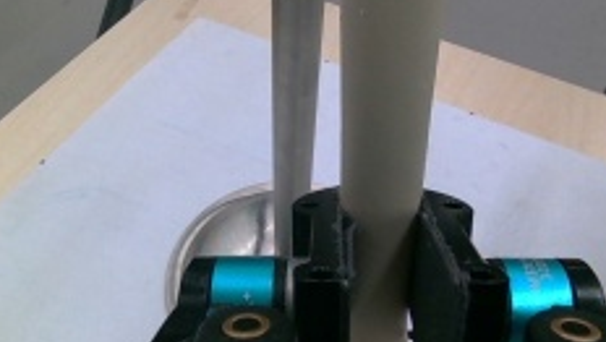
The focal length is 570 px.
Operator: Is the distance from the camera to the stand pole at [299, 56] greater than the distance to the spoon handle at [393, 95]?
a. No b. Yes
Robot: b
